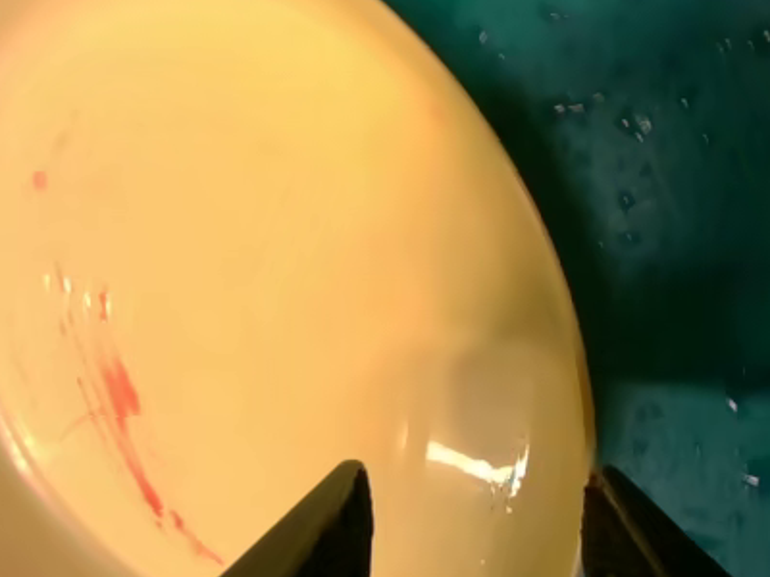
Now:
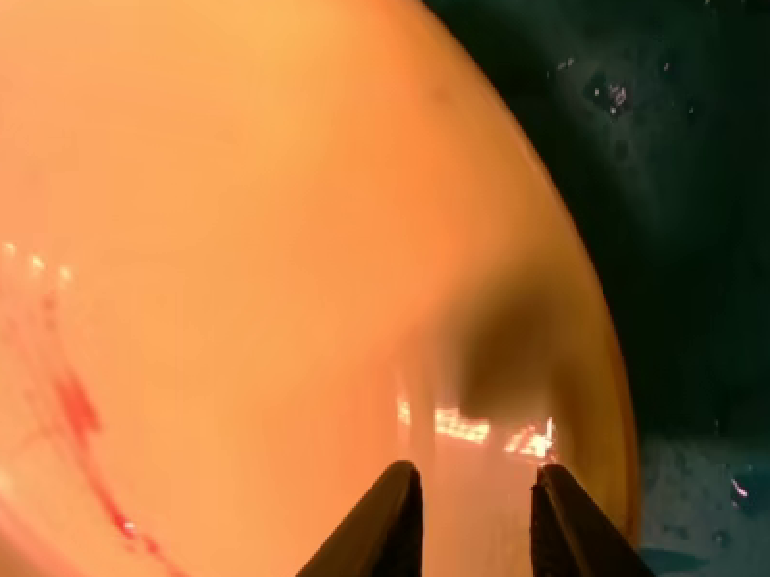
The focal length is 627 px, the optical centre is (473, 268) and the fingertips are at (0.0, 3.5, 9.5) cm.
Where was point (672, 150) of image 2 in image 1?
[691, 172]
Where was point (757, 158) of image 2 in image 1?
[763, 178]
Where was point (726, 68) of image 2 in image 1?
[735, 101]
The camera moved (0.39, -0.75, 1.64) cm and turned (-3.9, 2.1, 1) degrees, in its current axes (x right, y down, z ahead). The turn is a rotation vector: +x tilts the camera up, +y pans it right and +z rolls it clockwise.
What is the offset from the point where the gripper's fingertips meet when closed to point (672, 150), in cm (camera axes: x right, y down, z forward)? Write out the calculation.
Match in image 1: (691, 172)
Lens distortion: small
With the camera's turn undone = (691, 172) rotated by (3.9, -2.1, -1) degrees = (666, 126)
Disparity in y = 126 - 150 = -24 px
Pixels from centre = 126 - 268 = -142 px
Depth = (focal length * move down - pixels from centre * move ahead) / disparity = (627 * (-0.75) - (-142) * 1.64) / (-24) = (-470.25 - (-232.88)) / (-24) = -237.37 / (-24) = 9.9 cm
Right of the camera = (x - centre x) * depth / focal length = (672 - 473) * 9.9 / 627 = 3.1 cm
Down from the camera = (y - centre y) * depth / focal length = (150 - 268) * 9.9 / 627 = -1.9 cm
Offset = (right, down, depth) - fingertips = (3.1, -1.9, 9.9) - (0.0, 3.5, 9.5) = (3.1, -5.4, 0.4) cm
Is that point where the fingertips would close? no
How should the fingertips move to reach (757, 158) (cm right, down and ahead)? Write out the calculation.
Match in image 1: (763, 178)
Lens distortion: small
With the camera's turn undone = (763, 178) rotated by (3.9, -2.1, -1) degrees = (737, 131)
Disparity in y = 131 - 158 = -27 px
Pixels from centre = 131 - 268 = -137 px
Depth = (focal length * move down - pixels from centre * move ahead) / disparity = (627 * (-0.75) - (-137) * 1.64) / (-27) = (-470.25 - (-224.68)) / (-27) = -245.57 / (-27) = 9.1 cm
Right of the camera = (x - centre x) * depth / focal length = (757 - 473) * 9.1 / 627 = 4.1 cm
Down from the camera = (y - centre y) * depth / focal length = (158 - 268) * 9.1 / 627 = -1.6 cm
Offset = (right, down, depth) - fingertips = (4.1, -1.6, 9.1) - (0.0, 3.5, 9.5) = (4.1, -5.1, -0.4) cm
Is that point where the fingertips would close? no
